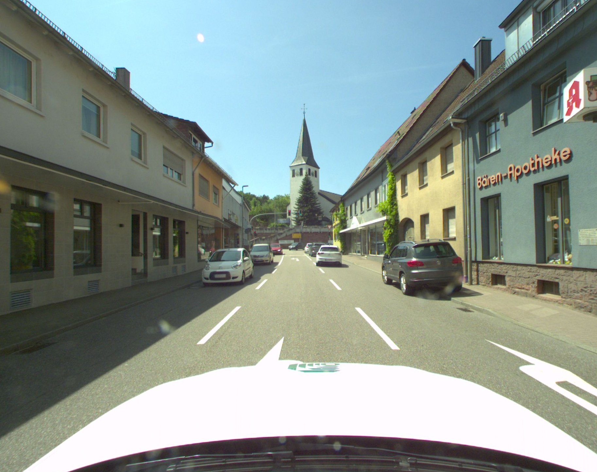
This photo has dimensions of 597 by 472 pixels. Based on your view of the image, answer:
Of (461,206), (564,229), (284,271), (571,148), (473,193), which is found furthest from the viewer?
(284,271)

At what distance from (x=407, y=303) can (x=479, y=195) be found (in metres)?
5.13

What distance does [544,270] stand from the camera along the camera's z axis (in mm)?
7940

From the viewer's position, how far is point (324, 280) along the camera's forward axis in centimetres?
1318

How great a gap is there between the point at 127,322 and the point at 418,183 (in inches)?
557

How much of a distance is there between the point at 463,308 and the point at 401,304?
1507mm

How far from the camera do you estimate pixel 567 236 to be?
760cm

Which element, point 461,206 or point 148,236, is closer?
point 461,206

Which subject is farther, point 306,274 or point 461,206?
point 306,274

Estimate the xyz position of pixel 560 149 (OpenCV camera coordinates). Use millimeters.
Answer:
(6248, -2026, 7403)

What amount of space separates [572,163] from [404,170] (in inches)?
447

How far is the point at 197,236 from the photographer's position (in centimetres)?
1873

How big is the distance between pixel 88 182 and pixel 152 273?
6.16m

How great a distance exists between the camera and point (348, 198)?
35238 mm

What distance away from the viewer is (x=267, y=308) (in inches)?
300

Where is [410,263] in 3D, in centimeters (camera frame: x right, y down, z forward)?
(344, 85, 961)

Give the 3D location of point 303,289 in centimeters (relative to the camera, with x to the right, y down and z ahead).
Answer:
(16, 175, 1047)

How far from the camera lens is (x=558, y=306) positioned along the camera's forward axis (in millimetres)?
7193

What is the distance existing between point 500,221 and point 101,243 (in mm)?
12767

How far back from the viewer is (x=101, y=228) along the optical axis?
410 inches

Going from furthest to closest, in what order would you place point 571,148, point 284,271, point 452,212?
point 284,271 → point 452,212 → point 571,148

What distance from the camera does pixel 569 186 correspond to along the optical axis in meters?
7.06

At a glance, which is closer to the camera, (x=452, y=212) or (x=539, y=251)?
(x=539, y=251)
